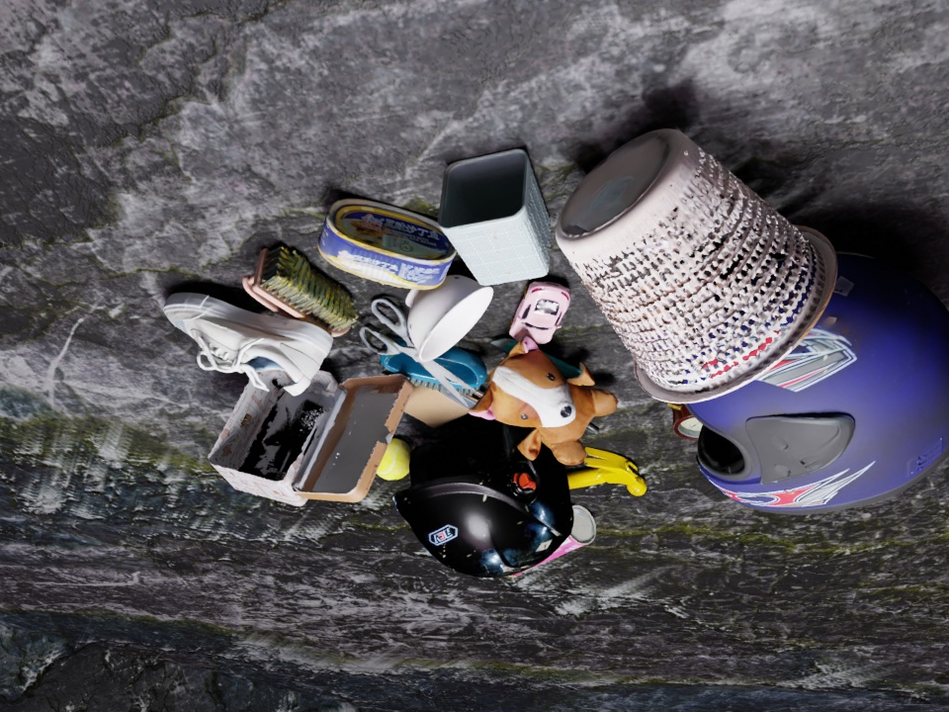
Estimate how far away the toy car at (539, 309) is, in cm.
109.7
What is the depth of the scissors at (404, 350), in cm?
112.7
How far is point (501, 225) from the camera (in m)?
0.890
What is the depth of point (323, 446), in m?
1.153
